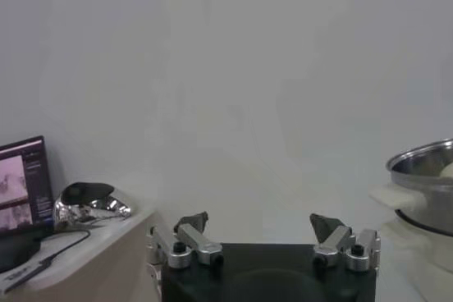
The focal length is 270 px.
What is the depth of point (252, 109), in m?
0.686
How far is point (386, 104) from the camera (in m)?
0.663
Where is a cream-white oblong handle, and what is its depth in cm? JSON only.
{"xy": [394, 196], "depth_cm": 37.1}
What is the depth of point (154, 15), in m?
0.681
